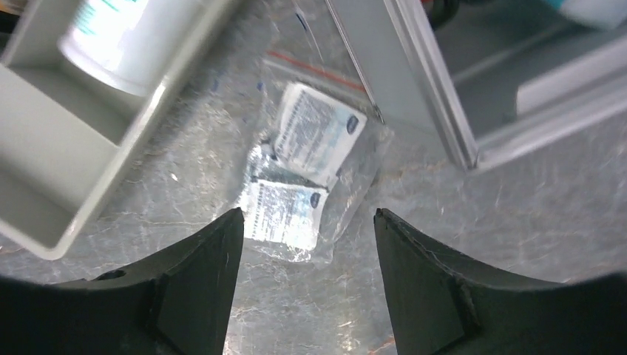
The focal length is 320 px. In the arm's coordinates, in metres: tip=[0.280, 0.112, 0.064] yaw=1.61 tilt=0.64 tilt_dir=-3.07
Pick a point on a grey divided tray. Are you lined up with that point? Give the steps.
Grey divided tray: at (53, 126)
Spot straight below the gripper: (311, 186)
Offset right in the image ≈ -0.163 m
Offset up in the image ≈ 0.035 m
Image right, in the arm's axes = (cos(yaw), sin(yaw)) = (cos(1.61), sin(1.61)) = (-0.039, 0.999)
Image up, in the arm's axes = (-sin(yaw), cos(yaw)) = (-0.999, -0.039)
Move = offset right × image right + offset up × image up = -0.163 × (-0.039, 0.999) + 0.035 × (-0.999, -0.039) = (-0.029, -0.164) m
New position = tip + move = (0.280, 0.112) + (-0.029, -0.164) = (0.251, -0.052) m
Distance to move = √((-0.029)² + (-0.164)²) = 0.167 m
Lined up (within 0.02 m)? 0.167 ≥ 0.02, so no
